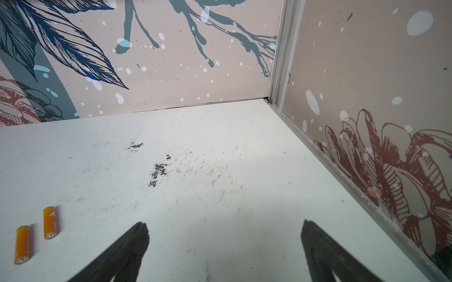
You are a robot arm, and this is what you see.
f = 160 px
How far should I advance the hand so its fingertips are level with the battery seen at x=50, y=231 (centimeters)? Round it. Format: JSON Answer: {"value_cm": 6}
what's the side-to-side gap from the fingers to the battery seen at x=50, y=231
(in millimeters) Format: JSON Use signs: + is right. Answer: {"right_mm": -205}
